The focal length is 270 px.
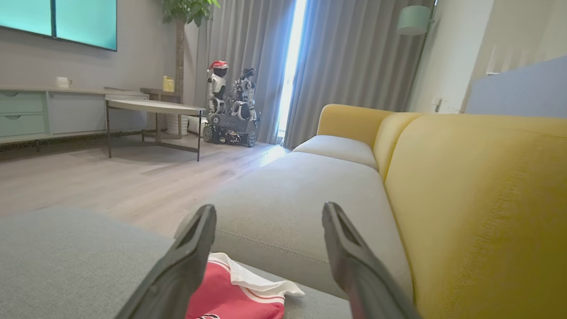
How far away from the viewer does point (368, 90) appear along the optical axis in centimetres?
348.8

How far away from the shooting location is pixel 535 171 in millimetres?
387

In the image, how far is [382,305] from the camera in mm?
63

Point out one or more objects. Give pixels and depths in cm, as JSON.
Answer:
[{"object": "yellow backrest", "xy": [502, 201], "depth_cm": 40.5}]

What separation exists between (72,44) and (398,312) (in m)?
3.03

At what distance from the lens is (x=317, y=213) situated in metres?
0.69

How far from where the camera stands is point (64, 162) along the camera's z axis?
1.80 m

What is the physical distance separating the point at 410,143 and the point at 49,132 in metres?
2.37

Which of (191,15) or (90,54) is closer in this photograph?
(90,54)

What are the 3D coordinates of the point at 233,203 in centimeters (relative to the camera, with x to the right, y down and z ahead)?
(-13.1, 11.6, 68.4)

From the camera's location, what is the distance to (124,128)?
96.49 inches

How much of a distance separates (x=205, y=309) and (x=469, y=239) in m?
0.43

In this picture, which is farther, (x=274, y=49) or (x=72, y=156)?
(x=274, y=49)

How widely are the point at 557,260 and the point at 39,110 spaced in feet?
8.55

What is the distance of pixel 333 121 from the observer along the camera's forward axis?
9.480 ft

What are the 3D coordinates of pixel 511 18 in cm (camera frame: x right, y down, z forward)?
(115.8, -71.4, 144.4)

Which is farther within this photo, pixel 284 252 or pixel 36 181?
pixel 36 181

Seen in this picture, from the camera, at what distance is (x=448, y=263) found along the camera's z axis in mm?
466
